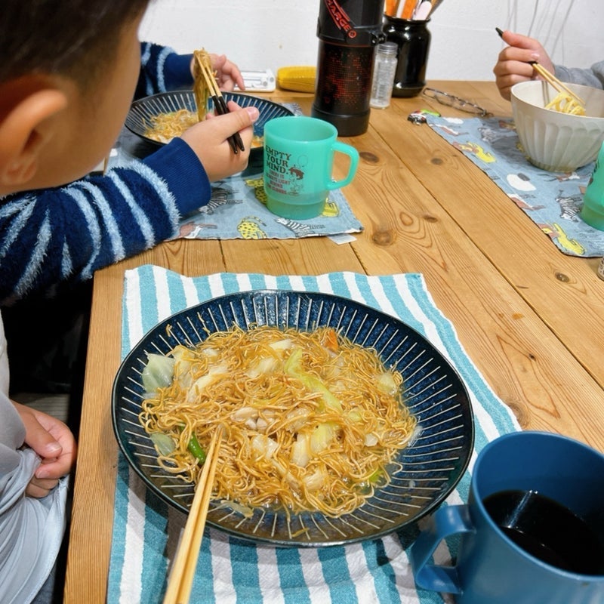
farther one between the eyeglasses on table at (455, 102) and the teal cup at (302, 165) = the eyeglasses on table
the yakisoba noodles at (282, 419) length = 19.5 cm
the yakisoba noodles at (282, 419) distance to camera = 65.1 cm
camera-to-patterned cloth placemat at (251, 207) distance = 92.4 cm
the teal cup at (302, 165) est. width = 10.1 cm
